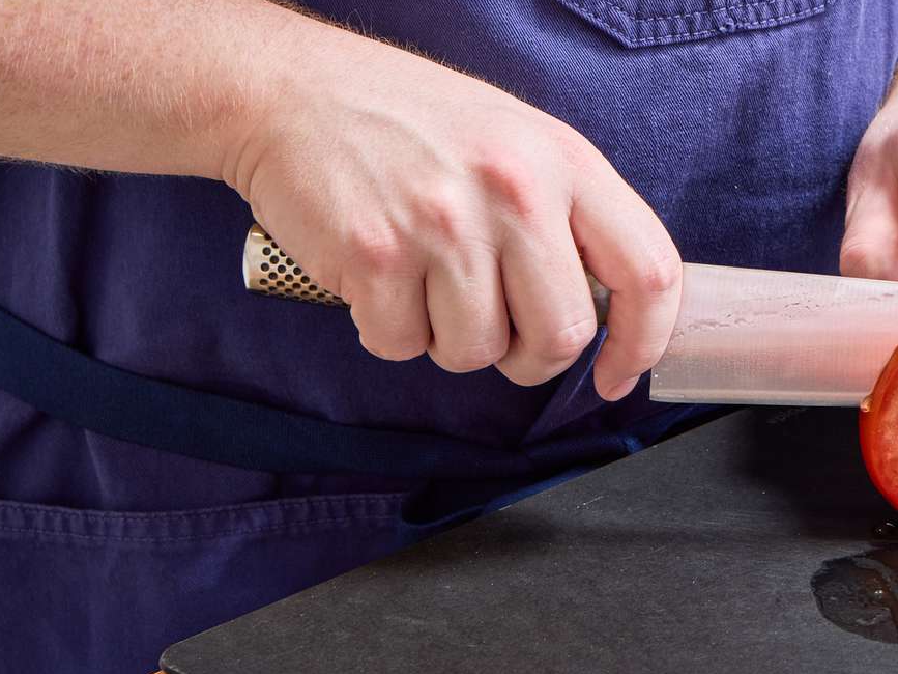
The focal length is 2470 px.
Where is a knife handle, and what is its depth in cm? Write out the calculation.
Position in the image: (302, 287)
Edges: (240, 269), (604, 303)
Size in the image = √((604 - 240)² + (303 - 269)²) = 366 px
Physical size ≈ 11.1 cm
Depth = focal length · physical size / size in the image = 2470 · 11.1 / 366 = 74.9 cm
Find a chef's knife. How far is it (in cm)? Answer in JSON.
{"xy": [865, 328], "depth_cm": 79.6}
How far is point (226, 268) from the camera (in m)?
0.804
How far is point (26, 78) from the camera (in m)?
0.712
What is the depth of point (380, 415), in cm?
82.4
